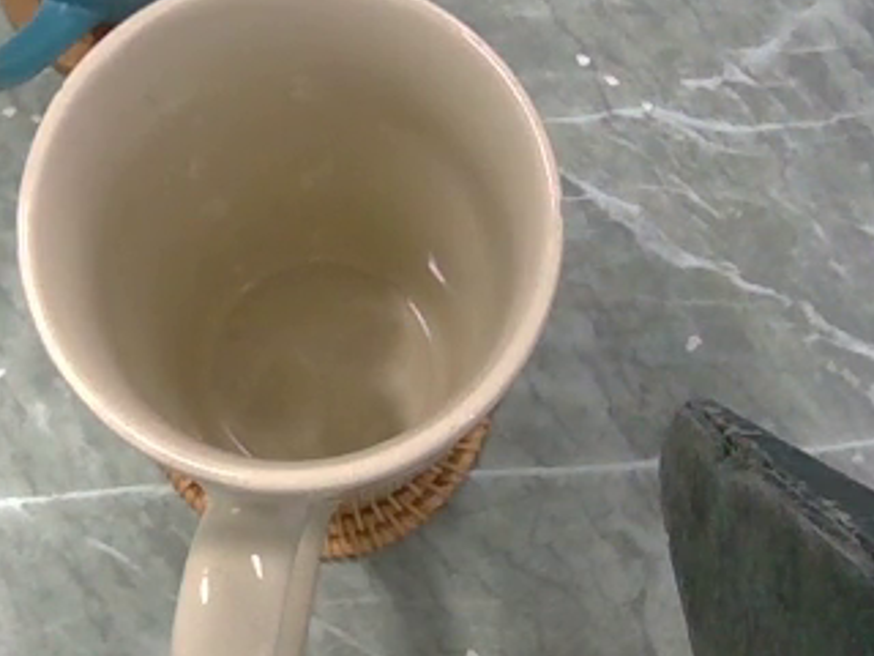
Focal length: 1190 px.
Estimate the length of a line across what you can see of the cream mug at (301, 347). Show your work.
True size ~ 7.8 cm
Edge pixels: (99, 417), (557, 260)
Apparent size = sqrt((557 - 99)**2 + (417 - 260)**2) = 484 px
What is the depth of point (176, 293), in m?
0.268
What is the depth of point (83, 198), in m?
0.212
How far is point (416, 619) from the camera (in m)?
0.320
